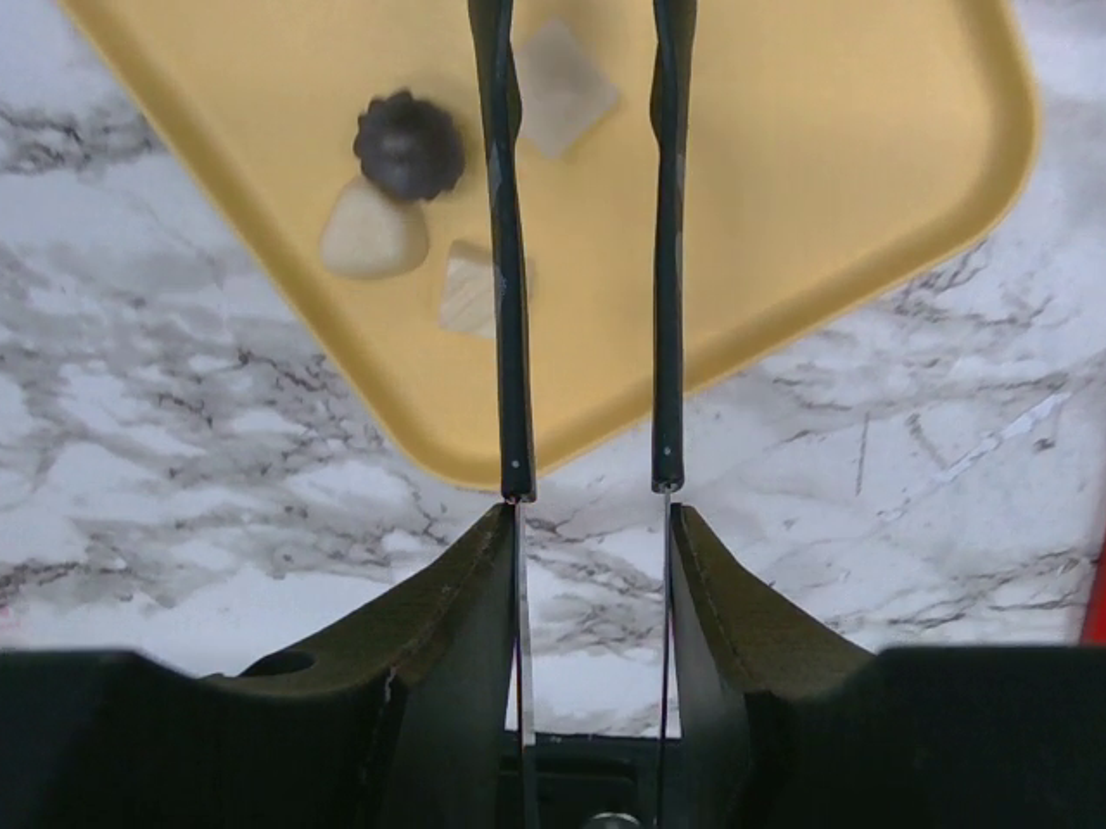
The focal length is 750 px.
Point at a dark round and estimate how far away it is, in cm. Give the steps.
Pixel: (405, 144)
Endpoints: (361, 162), (461, 129)
Span in pixels = √((461 - 361)² + (162 - 129)²) = 105 px
Physical span ≈ 2.9 cm
Depth = focal length · physical span / span in pixels = 750 · 2.9 / 105 = 20.7 cm
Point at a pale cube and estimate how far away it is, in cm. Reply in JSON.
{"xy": [562, 87], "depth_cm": 20.3}
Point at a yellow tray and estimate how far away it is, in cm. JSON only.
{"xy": [859, 156], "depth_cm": 22.6}
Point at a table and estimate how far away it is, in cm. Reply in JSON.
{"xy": [151, 467], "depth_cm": 26.4}
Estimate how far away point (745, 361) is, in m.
0.239
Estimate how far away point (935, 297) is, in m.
0.247
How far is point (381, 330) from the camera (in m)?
0.244
